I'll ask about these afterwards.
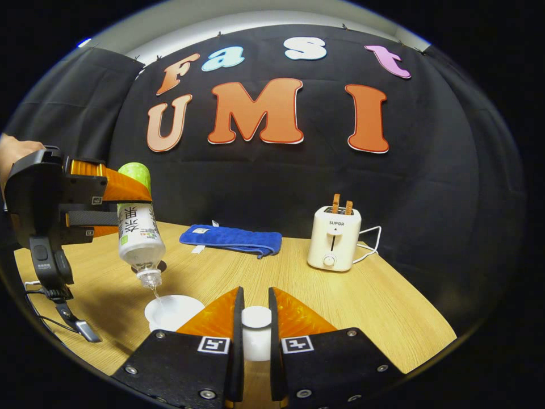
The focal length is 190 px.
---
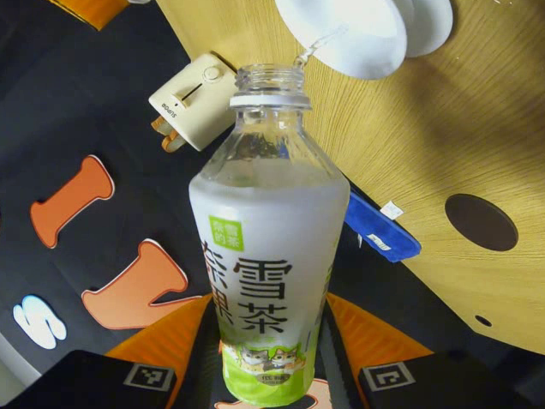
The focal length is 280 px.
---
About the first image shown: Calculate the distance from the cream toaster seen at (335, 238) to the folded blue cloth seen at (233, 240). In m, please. 0.299
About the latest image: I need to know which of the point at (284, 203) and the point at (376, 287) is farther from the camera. point at (376, 287)
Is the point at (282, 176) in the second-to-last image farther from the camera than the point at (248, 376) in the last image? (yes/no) yes
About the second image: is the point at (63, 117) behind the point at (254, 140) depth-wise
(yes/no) yes
